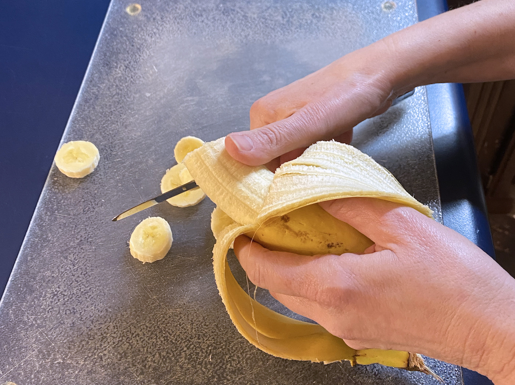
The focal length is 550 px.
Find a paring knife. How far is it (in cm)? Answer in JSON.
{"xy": [194, 184], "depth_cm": 35.5}
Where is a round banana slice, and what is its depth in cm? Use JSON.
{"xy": [151, 239], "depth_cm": 37.6}
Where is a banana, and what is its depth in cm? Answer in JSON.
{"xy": [294, 232], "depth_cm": 29.5}
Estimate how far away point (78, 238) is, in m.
0.392
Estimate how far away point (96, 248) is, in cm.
38.8
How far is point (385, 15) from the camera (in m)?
0.493
